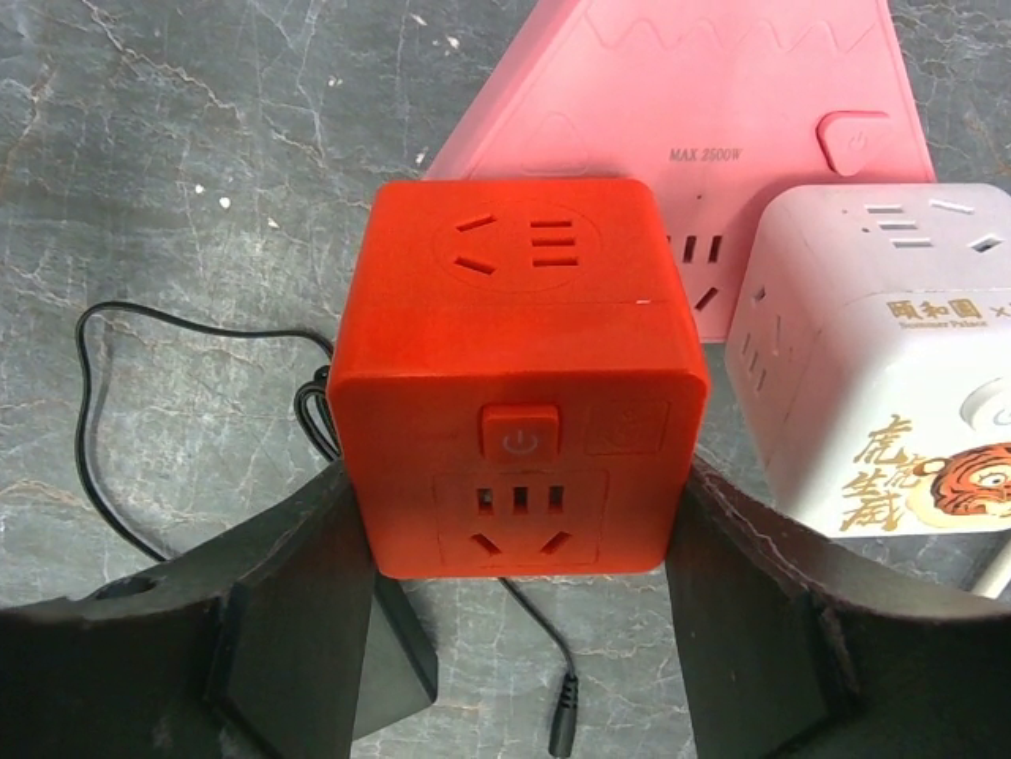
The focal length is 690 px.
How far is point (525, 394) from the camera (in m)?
0.100
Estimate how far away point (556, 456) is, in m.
0.108
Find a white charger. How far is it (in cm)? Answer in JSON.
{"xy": [940, 356], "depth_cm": 10.7}
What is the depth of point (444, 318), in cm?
10.5
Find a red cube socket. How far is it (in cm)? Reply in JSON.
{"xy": [522, 383], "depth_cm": 9.8}
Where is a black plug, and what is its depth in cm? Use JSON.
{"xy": [564, 718], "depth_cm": 22.8}
